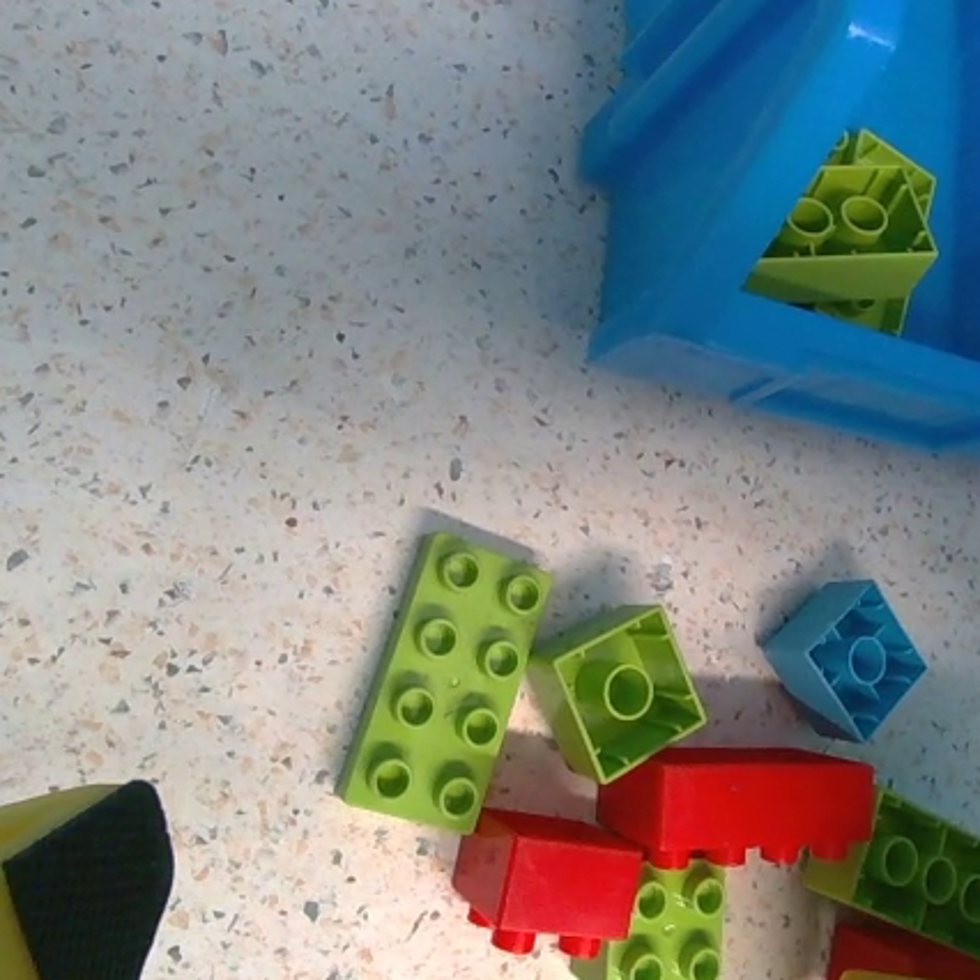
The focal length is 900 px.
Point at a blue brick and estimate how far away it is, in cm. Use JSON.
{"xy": [845, 659], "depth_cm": 24.1}
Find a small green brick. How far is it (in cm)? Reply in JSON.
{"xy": [665, 958], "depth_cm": 21.0}
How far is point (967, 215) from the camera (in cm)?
29.7
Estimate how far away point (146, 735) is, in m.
0.185
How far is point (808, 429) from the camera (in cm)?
27.1
